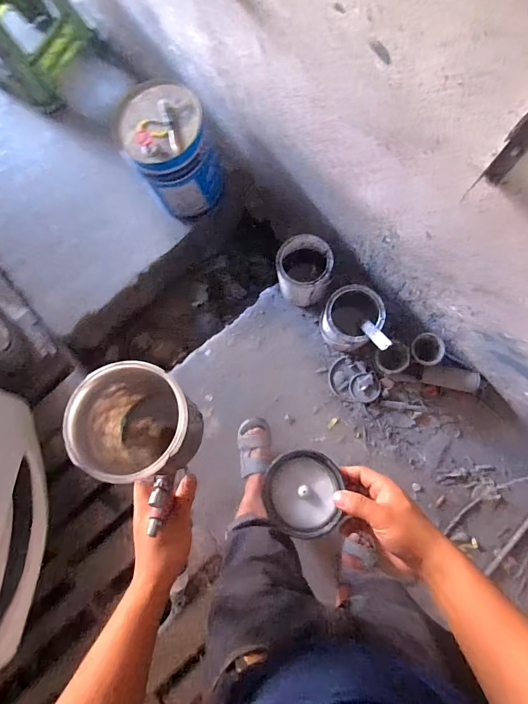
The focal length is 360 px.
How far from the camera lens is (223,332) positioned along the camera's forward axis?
4.436ft

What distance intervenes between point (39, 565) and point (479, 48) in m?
1.476

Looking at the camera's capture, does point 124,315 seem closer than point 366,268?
No

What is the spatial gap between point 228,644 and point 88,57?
2.008 m

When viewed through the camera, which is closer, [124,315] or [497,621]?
[497,621]

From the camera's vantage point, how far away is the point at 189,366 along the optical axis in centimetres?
127.6

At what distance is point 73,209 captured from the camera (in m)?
1.486

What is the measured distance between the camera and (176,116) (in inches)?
42.67

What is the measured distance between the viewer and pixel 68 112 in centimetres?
157.7

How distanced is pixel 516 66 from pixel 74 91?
1.742 m

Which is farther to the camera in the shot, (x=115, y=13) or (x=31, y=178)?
(x=31, y=178)

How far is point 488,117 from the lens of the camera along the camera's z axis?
498mm

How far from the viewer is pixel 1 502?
35.51 inches

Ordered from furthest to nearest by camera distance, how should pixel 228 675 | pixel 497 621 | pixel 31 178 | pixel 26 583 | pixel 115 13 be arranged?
pixel 31 178 → pixel 115 13 → pixel 26 583 → pixel 228 675 → pixel 497 621

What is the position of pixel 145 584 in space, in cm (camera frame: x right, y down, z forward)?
(-12.8, 25.2, 39.4)

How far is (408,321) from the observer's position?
47.20 inches

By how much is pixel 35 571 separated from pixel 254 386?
0.830m

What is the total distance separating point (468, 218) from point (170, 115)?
898 mm

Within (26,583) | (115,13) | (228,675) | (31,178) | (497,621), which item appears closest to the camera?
(497,621)

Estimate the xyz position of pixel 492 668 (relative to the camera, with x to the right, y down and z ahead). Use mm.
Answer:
(196, 271, 311)

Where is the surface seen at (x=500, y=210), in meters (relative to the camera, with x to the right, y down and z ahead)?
(0.393, -0.235, 0.603)

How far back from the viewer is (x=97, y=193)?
1466 mm

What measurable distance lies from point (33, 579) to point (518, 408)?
1.510 meters
